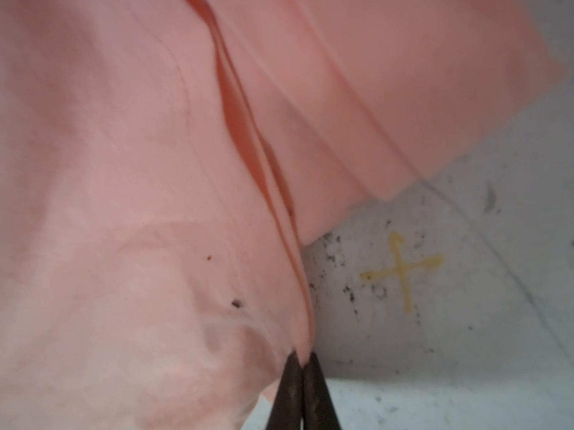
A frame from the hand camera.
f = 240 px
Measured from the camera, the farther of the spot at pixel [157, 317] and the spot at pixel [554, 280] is the spot at pixel [157, 317].
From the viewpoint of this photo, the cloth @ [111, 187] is 8.4 centimetres away.
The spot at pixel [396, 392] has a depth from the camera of 8.8 centimetres.
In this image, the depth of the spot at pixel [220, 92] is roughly 7.2 centimetres.
